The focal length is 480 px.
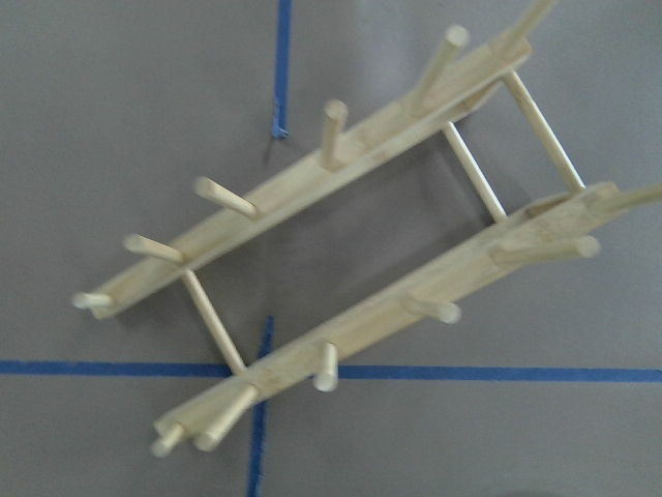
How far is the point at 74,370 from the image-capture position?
13.34 inches

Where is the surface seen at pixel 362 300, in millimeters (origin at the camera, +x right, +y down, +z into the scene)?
(23, 36, 352)

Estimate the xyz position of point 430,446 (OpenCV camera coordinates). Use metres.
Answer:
(0.072, 0.142, 0.349)

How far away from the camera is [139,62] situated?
0.36 meters

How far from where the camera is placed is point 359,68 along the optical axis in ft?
1.20

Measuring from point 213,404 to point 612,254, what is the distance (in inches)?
12.31

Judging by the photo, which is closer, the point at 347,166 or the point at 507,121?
the point at 347,166

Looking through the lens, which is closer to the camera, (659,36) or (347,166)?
(347,166)

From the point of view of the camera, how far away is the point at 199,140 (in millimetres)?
356

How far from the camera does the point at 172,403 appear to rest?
0.34 metres

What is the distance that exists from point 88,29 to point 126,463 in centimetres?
31.8

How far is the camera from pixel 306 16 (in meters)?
0.37

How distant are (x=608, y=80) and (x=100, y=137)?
0.39 metres

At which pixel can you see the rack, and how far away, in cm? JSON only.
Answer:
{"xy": [310, 181], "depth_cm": 30.4}

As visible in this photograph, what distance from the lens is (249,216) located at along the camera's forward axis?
30.4cm

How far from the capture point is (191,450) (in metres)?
0.34

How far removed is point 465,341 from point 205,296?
7.56 inches
